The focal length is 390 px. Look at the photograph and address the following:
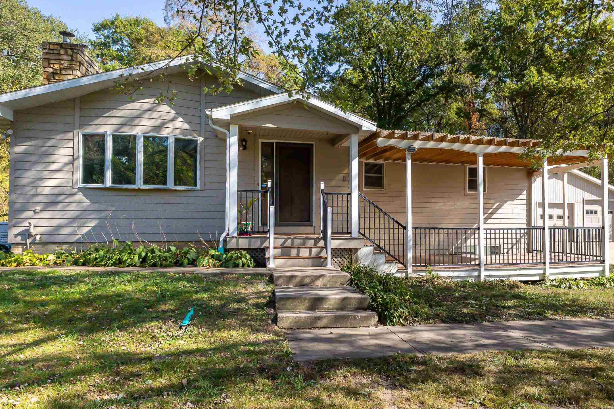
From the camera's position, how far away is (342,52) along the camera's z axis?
21.7ft

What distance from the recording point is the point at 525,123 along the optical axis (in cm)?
1826

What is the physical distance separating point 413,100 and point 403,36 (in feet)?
46.9

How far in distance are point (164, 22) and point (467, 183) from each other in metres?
18.2

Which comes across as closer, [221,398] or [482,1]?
[221,398]

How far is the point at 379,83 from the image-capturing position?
1934 centimetres

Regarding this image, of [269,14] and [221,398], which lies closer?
[221,398]

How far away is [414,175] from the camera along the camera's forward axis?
11066mm

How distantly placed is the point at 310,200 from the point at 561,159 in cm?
654

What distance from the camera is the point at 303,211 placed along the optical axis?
997 cm

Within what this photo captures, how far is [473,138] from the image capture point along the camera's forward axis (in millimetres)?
8640

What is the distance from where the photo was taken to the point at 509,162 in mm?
10720

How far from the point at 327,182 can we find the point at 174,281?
4615 mm

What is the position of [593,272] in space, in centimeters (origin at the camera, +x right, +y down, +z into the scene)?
(756, 179, 956)

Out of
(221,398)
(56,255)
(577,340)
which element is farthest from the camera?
(56,255)

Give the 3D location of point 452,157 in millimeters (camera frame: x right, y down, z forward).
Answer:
(3975, -1284, 10283)

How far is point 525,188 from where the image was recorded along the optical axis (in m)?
11.8

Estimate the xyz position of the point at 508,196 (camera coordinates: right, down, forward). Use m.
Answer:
(6.32, -0.25, 11.67)

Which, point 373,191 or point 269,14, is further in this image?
point 373,191

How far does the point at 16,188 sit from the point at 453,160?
10.4 metres

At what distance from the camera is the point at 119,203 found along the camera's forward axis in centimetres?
939

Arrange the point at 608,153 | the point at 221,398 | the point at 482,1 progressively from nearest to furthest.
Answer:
the point at 221,398, the point at 482,1, the point at 608,153

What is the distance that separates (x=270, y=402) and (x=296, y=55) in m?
3.95
